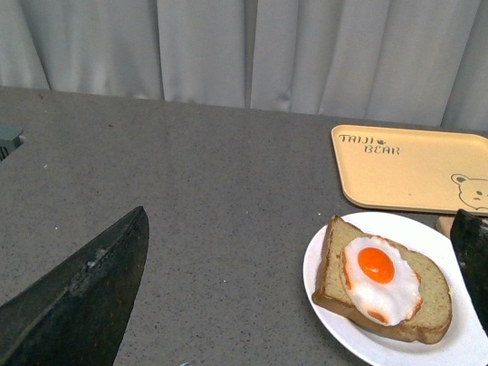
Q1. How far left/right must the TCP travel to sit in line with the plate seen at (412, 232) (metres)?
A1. 0.178 metres to the right

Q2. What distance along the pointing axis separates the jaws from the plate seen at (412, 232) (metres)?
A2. about 0.266 metres

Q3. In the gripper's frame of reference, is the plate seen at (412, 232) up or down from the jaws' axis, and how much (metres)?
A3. 0.247 metres down

